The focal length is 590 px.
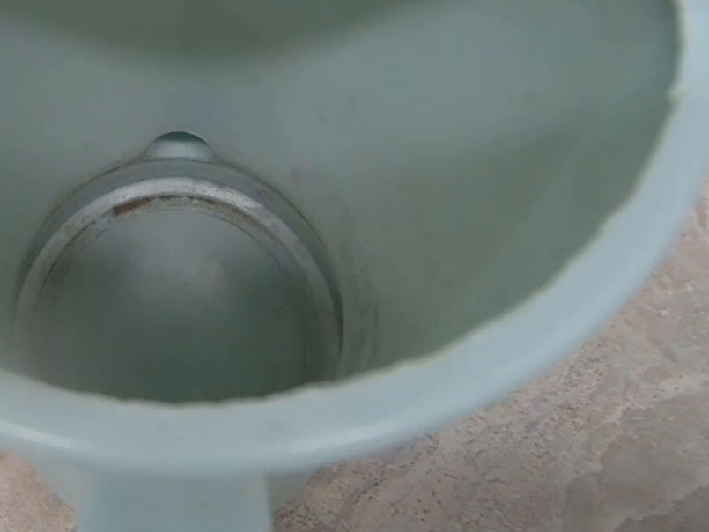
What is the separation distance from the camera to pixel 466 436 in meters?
0.27

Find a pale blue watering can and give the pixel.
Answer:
(199,80)

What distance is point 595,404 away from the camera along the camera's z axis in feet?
0.97

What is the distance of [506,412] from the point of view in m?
0.28

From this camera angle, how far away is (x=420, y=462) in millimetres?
265

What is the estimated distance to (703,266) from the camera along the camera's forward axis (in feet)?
1.12

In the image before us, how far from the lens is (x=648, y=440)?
0.29m

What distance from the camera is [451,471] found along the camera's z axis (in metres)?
0.27
